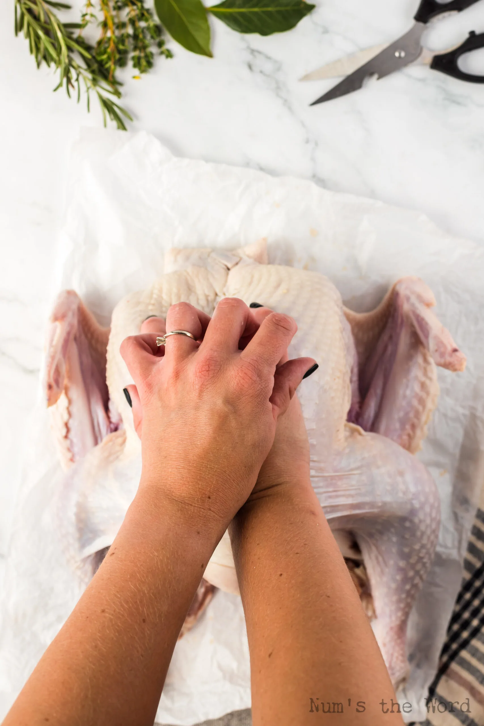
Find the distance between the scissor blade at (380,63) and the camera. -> 59.6 cm
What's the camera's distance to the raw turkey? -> 48.8 cm
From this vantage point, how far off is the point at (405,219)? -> 58.1 cm
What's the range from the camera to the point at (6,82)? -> 63.4 cm
